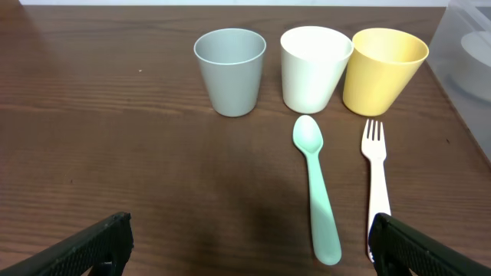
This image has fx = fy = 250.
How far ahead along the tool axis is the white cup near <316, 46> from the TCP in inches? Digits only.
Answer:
9.9
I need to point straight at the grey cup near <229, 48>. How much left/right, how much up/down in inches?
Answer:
0.9 left; 1.5 up
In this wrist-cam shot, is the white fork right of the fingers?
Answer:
yes
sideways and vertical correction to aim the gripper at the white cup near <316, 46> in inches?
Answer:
3.4 right; 1.6 up
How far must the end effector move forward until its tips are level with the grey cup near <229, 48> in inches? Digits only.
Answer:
9.7
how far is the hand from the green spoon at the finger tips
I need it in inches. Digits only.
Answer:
8.0
